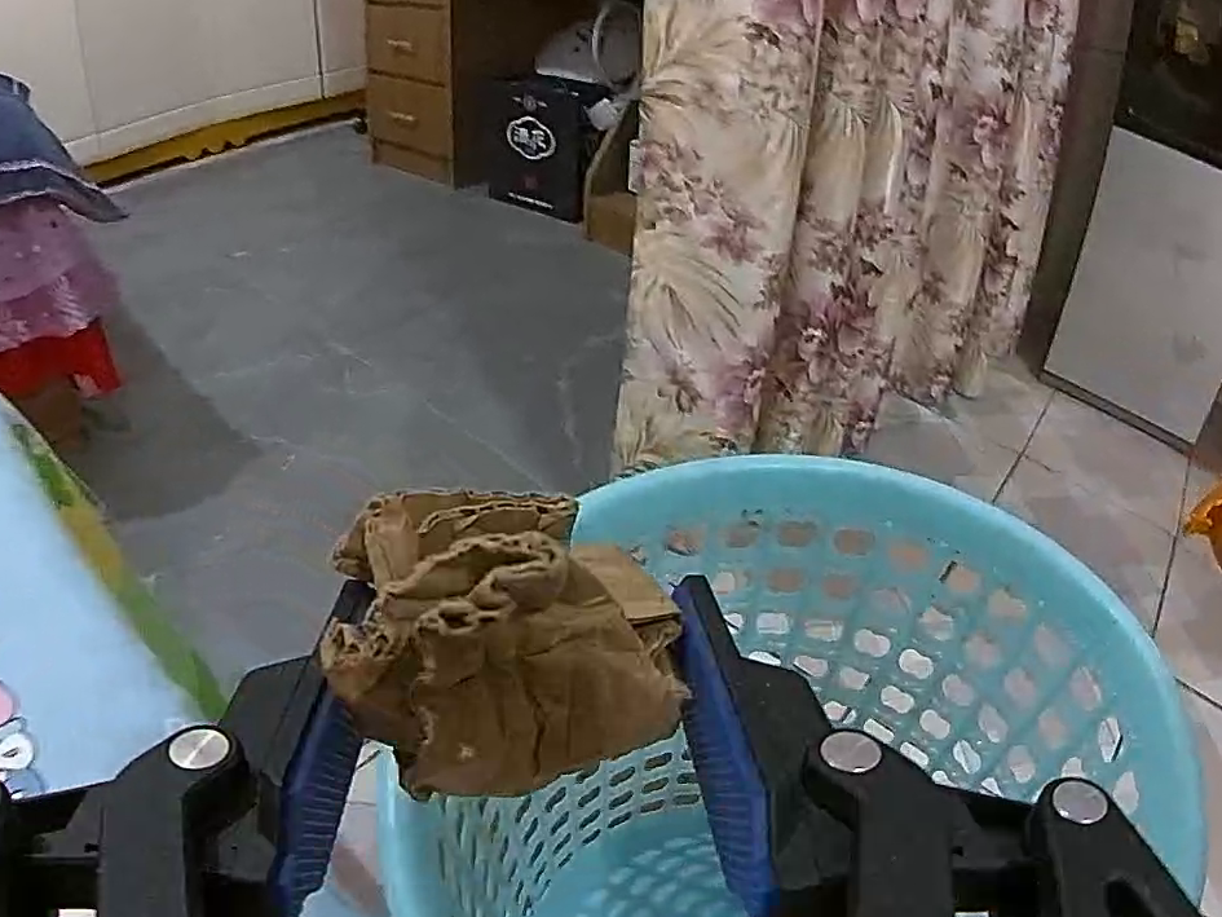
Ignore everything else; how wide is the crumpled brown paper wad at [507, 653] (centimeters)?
4.4 cm, roughly.
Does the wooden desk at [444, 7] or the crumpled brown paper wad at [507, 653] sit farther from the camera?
The wooden desk, by depth.
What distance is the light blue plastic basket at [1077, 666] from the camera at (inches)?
About 8.9 in.
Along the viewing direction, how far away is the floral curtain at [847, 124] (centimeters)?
Estimated at 66.8 cm.
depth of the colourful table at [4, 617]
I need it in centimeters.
Around 23.7 cm.
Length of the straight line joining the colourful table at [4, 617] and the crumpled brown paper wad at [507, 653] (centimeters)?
Around 24.1 cm, point to point.
